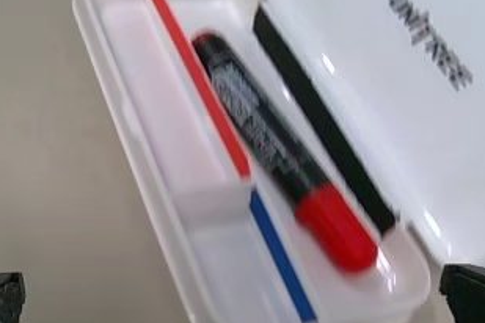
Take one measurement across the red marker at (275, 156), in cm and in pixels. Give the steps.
Real size ≈ 1.9 cm
Edge pixels: (263, 166), (299, 140)
Size in the image = √((299 − 263)² + (166 − 140)²) = 44 px
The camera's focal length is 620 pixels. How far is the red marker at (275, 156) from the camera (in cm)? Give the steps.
Depth = focal length × real size / size in the image = 620 × 1.9 / 44 = 26.8 cm
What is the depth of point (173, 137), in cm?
26.9
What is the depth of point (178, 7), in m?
0.324
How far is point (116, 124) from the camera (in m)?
0.269
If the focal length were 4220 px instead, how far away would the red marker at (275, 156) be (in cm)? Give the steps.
Depth = focal length × real size / size in the image = 4220 × 1.9 / 44 = 182.2 cm
